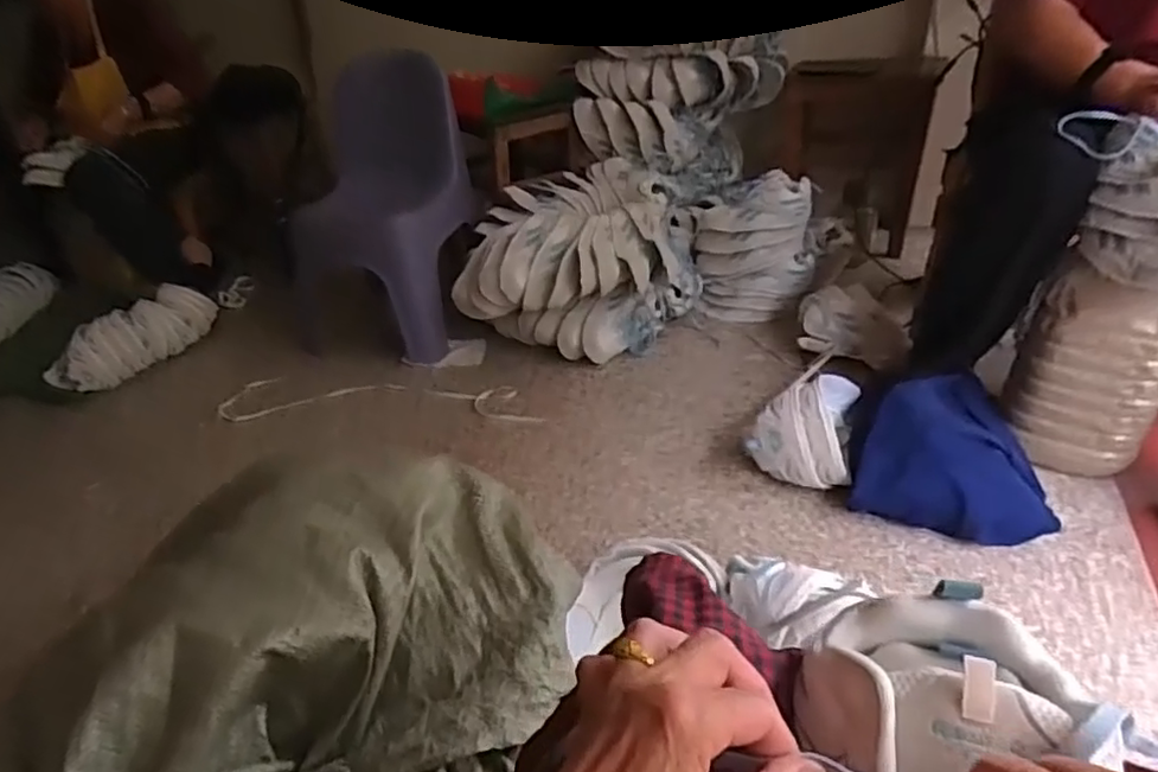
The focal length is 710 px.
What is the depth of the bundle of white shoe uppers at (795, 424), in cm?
114.4
